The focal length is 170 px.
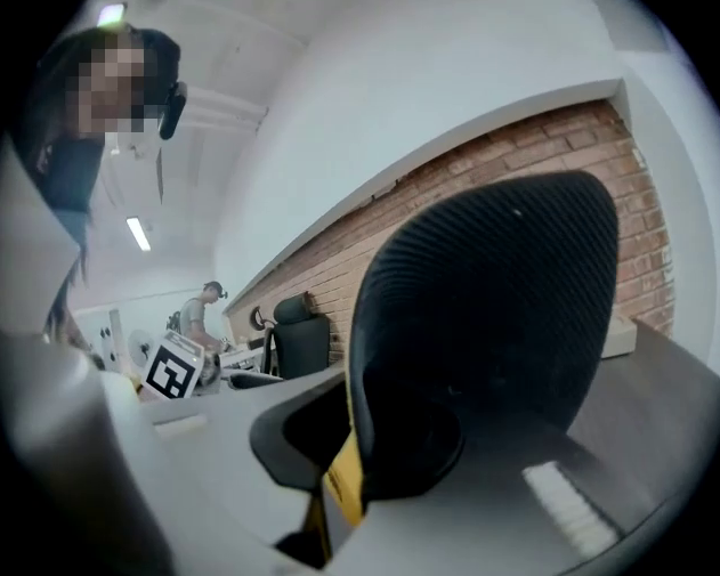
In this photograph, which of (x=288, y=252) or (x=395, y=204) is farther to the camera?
(x=288, y=252)

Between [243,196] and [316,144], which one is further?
[243,196]

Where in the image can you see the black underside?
(487,305)

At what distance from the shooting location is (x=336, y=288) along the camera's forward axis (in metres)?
0.911

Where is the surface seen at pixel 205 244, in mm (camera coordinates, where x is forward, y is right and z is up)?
(3192, -3608, 1003)

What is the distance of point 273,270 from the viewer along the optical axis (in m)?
1.393

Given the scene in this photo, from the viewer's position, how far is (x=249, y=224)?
1307mm

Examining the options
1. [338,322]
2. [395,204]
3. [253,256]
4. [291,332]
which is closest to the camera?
[395,204]

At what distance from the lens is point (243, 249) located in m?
1.484

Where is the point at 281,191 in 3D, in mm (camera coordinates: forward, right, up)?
(894, -471, 576)

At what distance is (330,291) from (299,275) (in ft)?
1.055

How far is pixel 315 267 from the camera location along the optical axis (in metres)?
0.997

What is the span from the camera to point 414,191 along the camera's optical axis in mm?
567

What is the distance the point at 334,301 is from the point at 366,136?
772 mm

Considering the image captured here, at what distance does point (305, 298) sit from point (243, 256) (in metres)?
1.051

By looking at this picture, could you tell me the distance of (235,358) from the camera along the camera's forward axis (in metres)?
1.442

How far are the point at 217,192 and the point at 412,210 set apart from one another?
3048 millimetres

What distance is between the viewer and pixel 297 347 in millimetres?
1003
